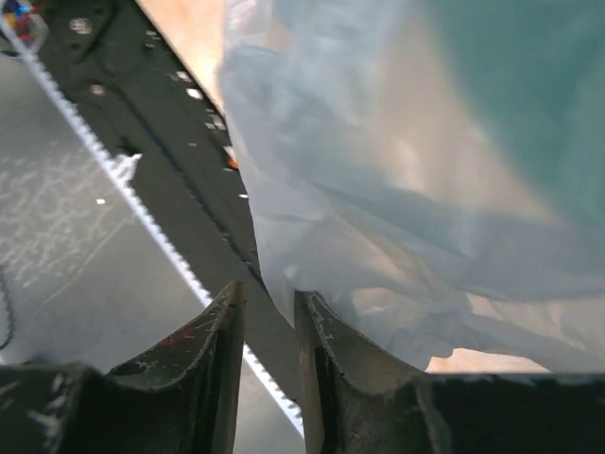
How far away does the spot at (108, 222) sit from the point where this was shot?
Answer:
approximately 40.1 cm
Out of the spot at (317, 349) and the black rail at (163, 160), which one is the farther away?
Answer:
the black rail at (163, 160)
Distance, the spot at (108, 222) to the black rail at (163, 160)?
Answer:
approximately 9.8 cm
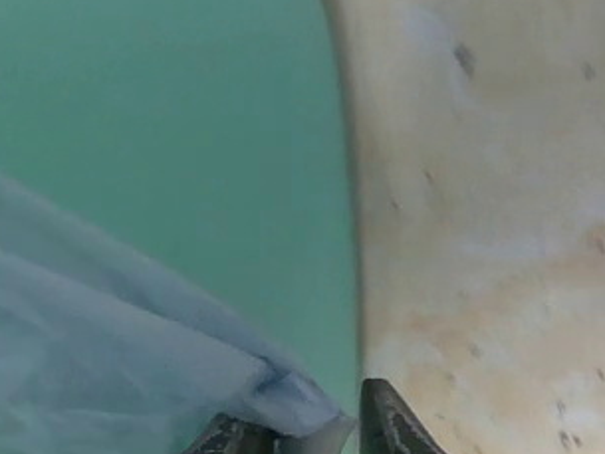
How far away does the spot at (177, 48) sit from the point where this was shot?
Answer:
approximately 20.7 cm
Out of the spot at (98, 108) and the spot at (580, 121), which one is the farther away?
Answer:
the spot at (98, 108)
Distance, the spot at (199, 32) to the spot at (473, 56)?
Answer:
approximately 6.7 cm
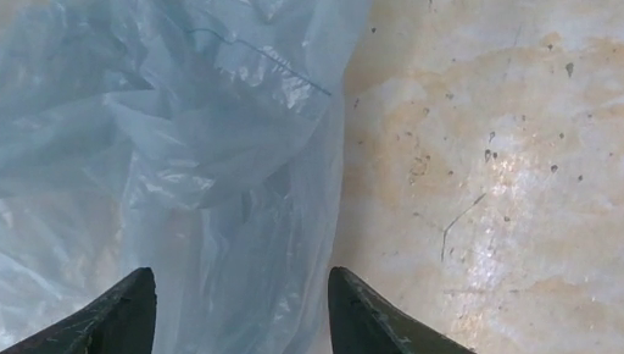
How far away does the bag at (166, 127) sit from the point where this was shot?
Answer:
approximately 21.5 cm
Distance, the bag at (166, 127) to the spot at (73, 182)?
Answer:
approximately 5.7 cm
